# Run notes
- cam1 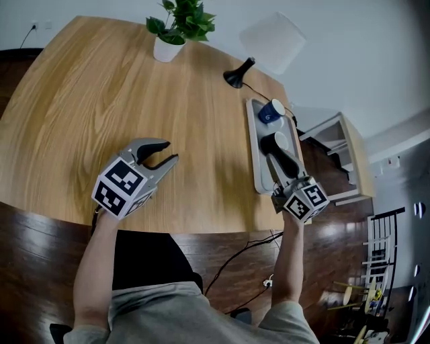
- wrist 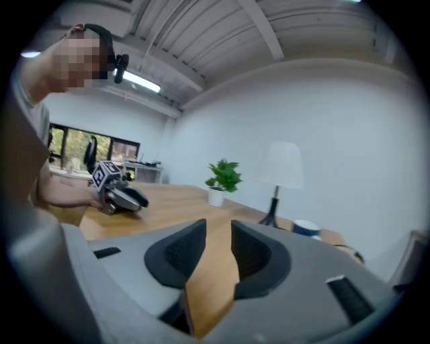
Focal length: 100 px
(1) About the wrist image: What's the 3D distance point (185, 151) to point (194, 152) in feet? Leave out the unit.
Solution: 1
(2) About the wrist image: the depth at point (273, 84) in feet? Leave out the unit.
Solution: 3
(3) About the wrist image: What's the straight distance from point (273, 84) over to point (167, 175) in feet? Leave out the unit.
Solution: 10
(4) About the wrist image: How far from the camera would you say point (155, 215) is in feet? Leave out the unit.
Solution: 1
